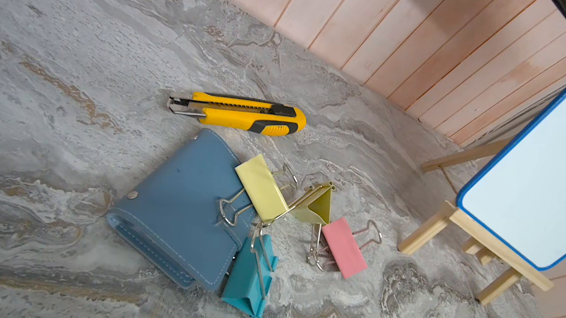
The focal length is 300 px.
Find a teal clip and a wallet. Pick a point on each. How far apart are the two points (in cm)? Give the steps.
Teal clip: pixel (250, 277), depth ≈ 21.3 cm
Wallet: pixel (169, 221), depth ≈ 19.3 cm
Difference across the image ≈ 6.3 cm
Depth difference = 21.3 − 19.3 = 2.0 cm
Straight-line distance = √(difference across the image² + depth difference²) = √(6.3² + 2.0²) = 6.6 cm
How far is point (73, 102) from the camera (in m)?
0.21
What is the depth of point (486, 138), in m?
0.77
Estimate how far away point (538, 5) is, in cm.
50.5
